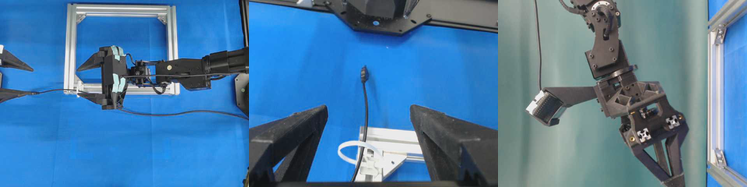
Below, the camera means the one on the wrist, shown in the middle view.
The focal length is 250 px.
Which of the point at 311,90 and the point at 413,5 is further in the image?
the point at 413,5

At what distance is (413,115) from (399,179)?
176mm

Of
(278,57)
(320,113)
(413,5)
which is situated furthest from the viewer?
(413,5)

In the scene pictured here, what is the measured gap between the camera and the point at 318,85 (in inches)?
14.77

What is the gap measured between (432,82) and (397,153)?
0.507 ft

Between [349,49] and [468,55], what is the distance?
211 millimetres

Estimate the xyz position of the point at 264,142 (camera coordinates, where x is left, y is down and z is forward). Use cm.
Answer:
(3.9, 1.6, 9.2)

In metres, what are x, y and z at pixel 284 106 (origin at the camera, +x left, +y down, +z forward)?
(0.119, 0.013, 0.347)

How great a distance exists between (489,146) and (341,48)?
36.8 cm

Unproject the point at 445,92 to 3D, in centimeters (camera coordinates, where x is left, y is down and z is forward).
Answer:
(-11.5, -0.6, 39.1)

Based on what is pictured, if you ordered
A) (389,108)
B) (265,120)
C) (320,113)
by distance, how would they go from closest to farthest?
(320,113) < (265,120) < (389,108)

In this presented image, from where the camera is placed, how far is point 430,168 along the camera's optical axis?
12.3 cm

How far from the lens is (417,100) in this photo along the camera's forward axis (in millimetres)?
376

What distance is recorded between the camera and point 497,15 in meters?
0.534

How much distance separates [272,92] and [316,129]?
252mm

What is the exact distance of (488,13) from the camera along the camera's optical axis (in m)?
0.535

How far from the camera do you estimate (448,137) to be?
3.91 inches

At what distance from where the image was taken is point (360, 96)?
37.1 cm

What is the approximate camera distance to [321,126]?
14.6 cm

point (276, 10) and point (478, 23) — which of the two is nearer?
point (276, 10)

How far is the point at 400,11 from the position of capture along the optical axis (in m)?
0.473

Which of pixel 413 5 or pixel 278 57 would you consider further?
pixel 413 5

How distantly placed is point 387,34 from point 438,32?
101mm
